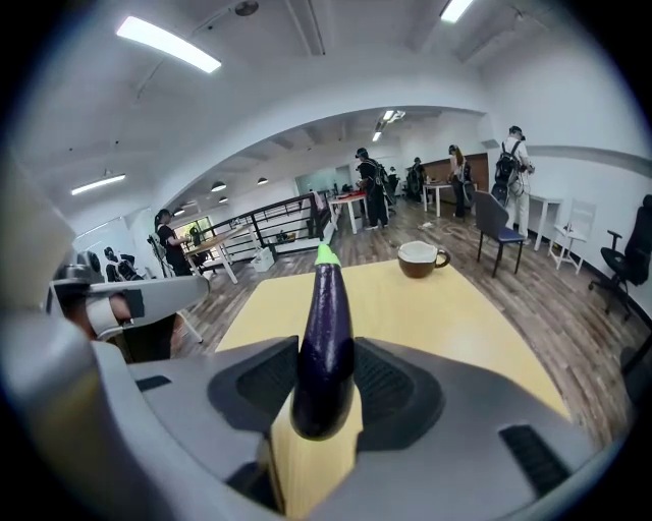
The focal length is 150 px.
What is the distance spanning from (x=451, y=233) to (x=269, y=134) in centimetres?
358.4

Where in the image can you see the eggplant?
(324, 336)

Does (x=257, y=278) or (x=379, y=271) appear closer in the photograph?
(x=379, y=271)

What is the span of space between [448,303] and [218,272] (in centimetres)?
404.5

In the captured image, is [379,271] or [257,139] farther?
[257,139]

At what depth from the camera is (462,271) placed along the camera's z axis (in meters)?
1.40

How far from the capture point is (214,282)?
8.826ft

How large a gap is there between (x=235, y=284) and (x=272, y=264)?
0.73 meters

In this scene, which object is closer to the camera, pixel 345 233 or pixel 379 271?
pixel 379 271

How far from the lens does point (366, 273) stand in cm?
44.3

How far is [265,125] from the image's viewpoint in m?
2.01

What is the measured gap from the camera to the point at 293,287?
1.508 ft

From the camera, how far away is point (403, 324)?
0.876 feet

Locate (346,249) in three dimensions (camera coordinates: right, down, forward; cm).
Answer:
(29.7, -20.6, 253.4)

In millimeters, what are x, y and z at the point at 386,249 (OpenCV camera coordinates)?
(859, -185, 2215)

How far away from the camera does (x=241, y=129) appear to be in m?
2.05

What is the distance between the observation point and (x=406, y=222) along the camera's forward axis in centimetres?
325.8

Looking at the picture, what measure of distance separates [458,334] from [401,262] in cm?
21.3
